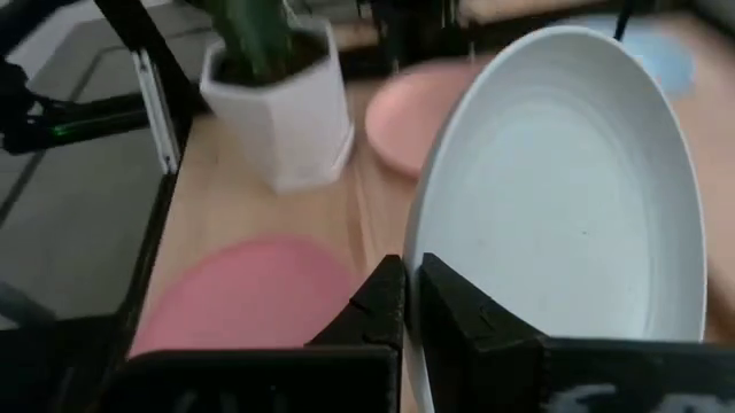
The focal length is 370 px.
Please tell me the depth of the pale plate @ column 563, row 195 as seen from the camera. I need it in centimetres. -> Looks like 16.3 cm.
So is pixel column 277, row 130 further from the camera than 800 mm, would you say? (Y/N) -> N
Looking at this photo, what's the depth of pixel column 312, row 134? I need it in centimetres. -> Roughly 37.6 cm from the viewpoint.
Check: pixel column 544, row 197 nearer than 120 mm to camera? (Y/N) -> N
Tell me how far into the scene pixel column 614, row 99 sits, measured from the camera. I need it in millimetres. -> I'd say 165 mm.
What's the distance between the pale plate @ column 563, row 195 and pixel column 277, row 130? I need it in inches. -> Looks like 10.4 in.
